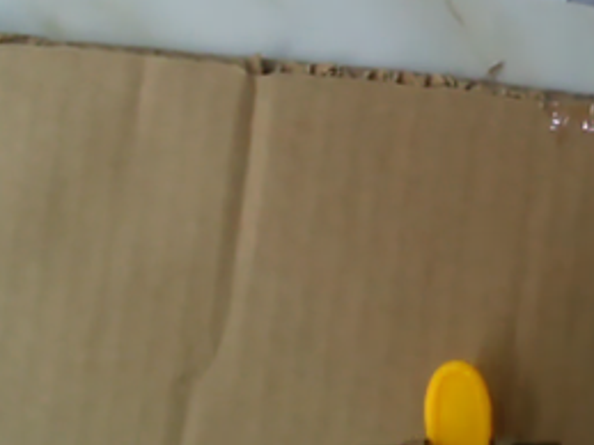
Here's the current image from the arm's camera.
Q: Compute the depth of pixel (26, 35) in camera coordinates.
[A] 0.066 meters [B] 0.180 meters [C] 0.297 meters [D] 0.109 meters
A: C
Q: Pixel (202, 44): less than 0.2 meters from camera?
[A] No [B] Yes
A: A
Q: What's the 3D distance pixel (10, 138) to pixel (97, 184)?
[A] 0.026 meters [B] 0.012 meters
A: A
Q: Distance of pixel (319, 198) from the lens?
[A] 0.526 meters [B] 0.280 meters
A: B
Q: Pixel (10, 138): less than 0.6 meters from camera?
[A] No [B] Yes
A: B
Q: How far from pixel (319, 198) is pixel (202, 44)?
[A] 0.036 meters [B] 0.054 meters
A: B
